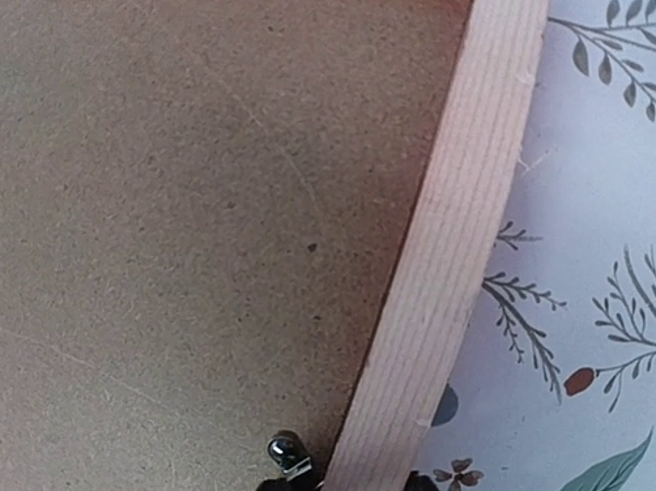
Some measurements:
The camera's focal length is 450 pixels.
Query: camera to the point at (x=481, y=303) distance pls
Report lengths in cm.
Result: 9.8 centimeters
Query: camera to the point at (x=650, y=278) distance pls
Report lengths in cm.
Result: 8.9 centimeters
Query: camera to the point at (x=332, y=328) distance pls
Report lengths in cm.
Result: 9.6 centimeters
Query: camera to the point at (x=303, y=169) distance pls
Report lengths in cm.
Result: 9.9 centimeters
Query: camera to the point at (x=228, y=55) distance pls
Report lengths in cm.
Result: 10.3 centimeters
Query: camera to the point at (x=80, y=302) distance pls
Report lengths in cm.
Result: 10.8 centimeters
